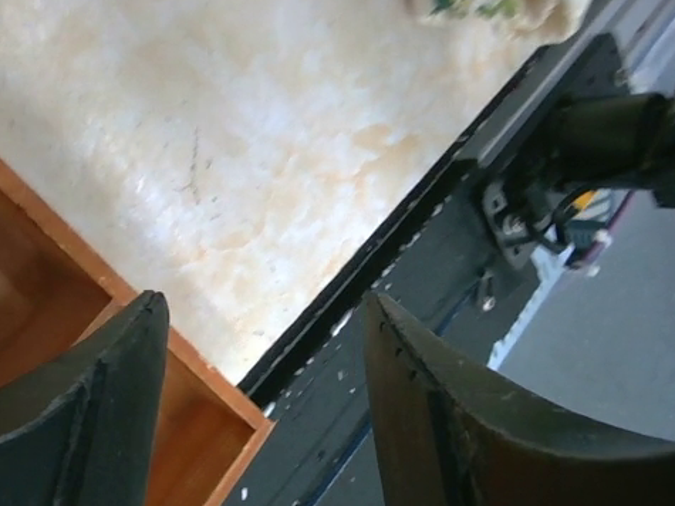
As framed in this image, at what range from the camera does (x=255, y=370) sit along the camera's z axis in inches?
11.84

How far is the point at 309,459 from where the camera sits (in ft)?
1.074

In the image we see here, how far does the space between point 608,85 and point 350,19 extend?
0.851ft

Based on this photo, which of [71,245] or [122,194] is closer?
[71,245]

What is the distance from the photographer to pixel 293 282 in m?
0.308

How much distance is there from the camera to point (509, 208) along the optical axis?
0.409m

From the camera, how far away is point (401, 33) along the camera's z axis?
0.338 m

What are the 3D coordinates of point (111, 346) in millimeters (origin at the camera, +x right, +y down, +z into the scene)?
(-39, 16, 102)

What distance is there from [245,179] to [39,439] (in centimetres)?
22.3

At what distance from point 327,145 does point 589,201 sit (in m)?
0.246

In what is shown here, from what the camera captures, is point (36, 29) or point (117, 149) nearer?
point (36, 29)

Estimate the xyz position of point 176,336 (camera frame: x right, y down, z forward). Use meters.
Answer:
(-0.056, 0.029, 0.211)

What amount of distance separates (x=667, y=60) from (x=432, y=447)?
1.868ft

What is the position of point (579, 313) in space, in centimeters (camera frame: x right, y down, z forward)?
(18.4, 4.6, 50.0)

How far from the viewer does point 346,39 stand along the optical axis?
312mm

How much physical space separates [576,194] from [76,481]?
41.3 cm

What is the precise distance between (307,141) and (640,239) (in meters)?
0.379

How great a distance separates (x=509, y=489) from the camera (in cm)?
6.6

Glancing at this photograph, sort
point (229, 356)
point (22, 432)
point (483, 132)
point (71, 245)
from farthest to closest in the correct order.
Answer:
point (483, 132), point (229, 356), point (71, 245), point (22, 432)

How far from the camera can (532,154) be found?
1.380ft

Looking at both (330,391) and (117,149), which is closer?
(117,149)

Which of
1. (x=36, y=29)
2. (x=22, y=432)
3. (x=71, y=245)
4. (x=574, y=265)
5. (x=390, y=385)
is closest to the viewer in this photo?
(x=22, y=432)

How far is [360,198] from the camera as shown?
1.094 ft
